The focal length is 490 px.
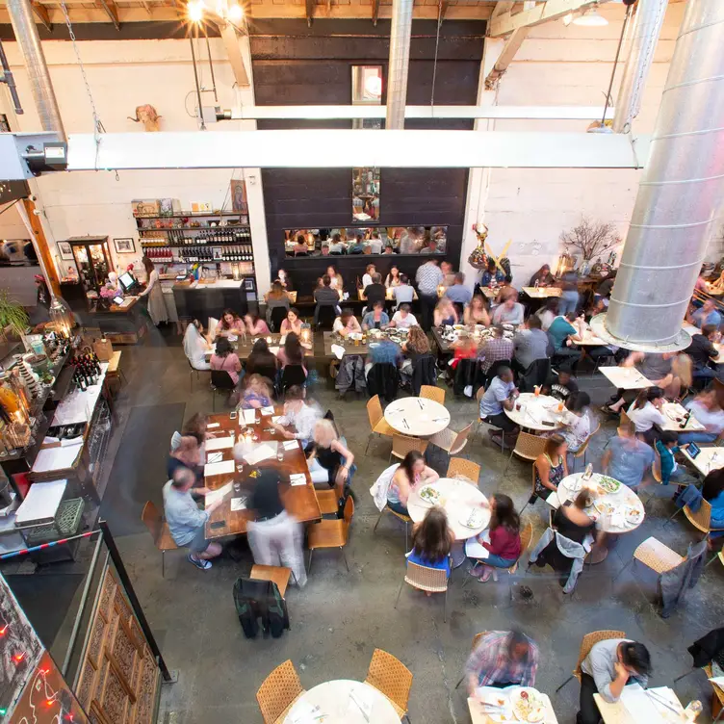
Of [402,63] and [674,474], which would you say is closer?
[402,63]

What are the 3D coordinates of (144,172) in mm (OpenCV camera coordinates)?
(-4364, -3803, 9797)

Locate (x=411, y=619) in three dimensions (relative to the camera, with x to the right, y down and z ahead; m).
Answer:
(0.44, 2.26, 4.29)

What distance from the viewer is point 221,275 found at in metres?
10.6

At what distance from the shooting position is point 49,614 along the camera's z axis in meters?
4.32

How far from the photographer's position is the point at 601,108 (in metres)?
6.11

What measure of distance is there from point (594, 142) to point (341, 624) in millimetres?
4199

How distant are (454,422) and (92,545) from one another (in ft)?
15.2

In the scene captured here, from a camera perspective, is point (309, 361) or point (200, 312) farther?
point (200, 312)

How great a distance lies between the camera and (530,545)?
4.99 meters

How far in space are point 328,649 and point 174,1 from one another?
9979mm

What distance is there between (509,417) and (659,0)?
4261 mm

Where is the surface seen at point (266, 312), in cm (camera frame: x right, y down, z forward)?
(-205, -106, 1041)

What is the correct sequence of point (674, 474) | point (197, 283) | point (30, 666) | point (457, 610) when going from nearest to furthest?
point (30, 666) → point (457, 610) → point (674, 474) → point (197, 283)

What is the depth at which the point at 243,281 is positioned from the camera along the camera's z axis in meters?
10.3

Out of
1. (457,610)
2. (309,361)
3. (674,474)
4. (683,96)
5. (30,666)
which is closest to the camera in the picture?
(683,96)

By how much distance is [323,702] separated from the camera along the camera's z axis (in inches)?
123

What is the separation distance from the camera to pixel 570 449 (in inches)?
218

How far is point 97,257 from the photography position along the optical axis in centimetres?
995

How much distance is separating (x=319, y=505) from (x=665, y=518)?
383 cm

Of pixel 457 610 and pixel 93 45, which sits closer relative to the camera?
pixel 457 610

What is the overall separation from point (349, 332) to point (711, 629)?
548cm

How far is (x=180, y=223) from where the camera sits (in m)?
10.1
